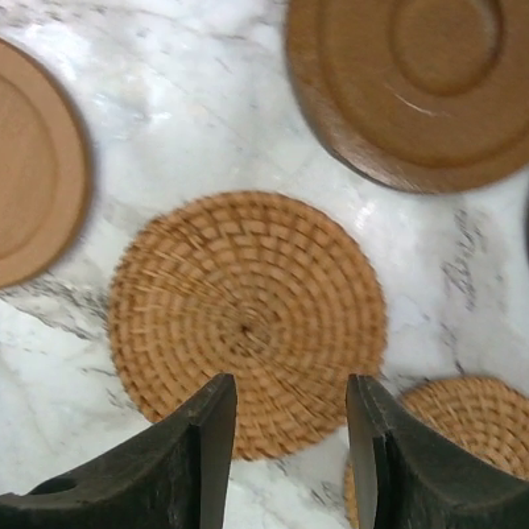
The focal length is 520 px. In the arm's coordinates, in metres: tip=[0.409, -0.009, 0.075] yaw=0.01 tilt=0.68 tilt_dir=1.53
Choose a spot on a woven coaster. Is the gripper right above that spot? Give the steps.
Woven coaster: at (247, 284)
Where the gripper would land: (289, 337)
Gap right in the picture ≈ -0.016 m
Gap up in the picture ≈ 0.021 m
Picture right, in the arm's axes = (cos(yaw), sin(yaw)) = (cos(0.01), sin(0.01)) = (1.000, 0.010)
Picture up, in the arm's axes = (-sin(yaw), cos(yaw)) = (-0.010, 1.000)
Move = gap right · picture right + gap up · picture up = -0.016 · (1.000, 0.010) + 0.021 · (-0.010, 1.000) = (-0.016, 0.021) m
Goal = tip + move = (0.409, -0.009) + (-0.016, 0.021) = (0.393, 0.012) m
Length of the move = √((-0.016)² + 0.021²) = 0.026 m
Lined up (within 0.02 m)? 0.026 ≥ 0.02, so no
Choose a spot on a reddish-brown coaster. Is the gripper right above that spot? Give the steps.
Reddish-brown coaster: at (434, 95)
Where the gripper would land: (289, 337)
Gap right in the picture ≈ 0.052 m
Gap up in the picture ≈ 0.088 m
Picture right, in the arm's axes = (cos(yaw), sin(yaw)) = (cos(0.01), sin(0.01)) = (1.000, 0.010)
Picture up, in the arm's axes = (-sin(yaw), cos(yaw)) = (-0.010, 1.000)
Move = gap right · picture right + gap up · picture up = 0.052 · (1.000, 0.010) + 0.088 · (-0.010, 1.000) = (0.051, 0.089) m
Goal = tip + move = (0.409, -0.009) + (0.051, 0.089) = (0.460, 0.080) m
Length of the move = √(0.051² + 0.089²) = 0.103 m
Lined up (within 0.02 m)? 0.103 ≥ 0.02, so no
